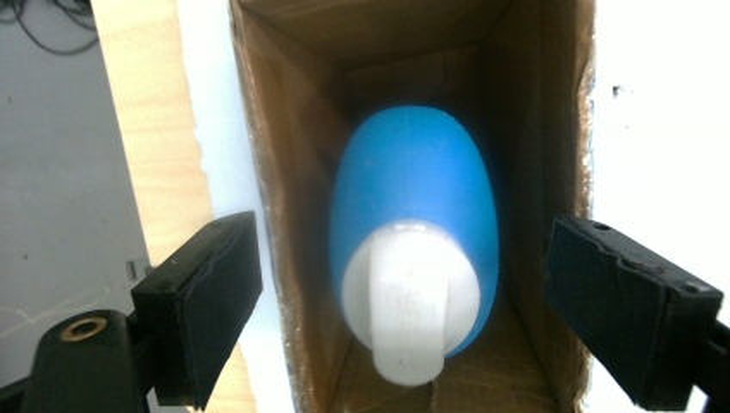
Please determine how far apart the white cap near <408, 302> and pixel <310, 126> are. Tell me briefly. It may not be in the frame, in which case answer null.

It's about 0.107 m.

